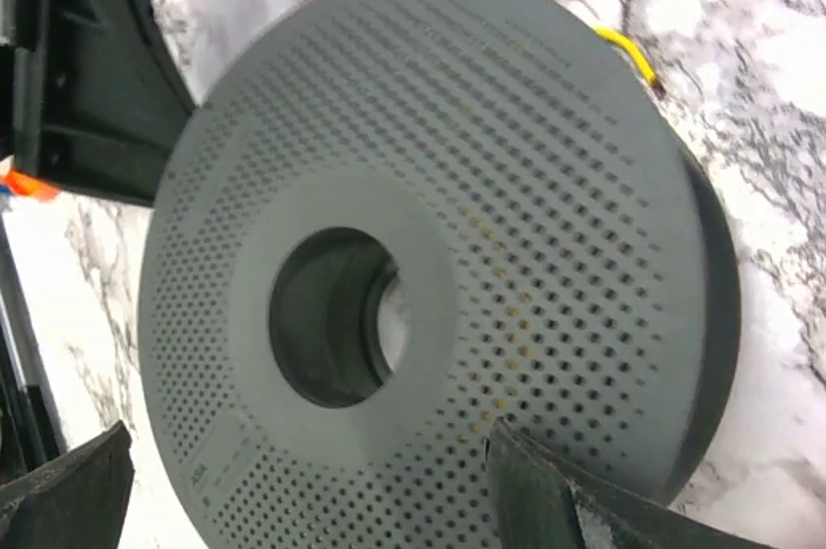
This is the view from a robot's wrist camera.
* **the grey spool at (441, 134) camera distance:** 16.4 cm.
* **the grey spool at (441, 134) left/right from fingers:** Right by 3.5 cm.
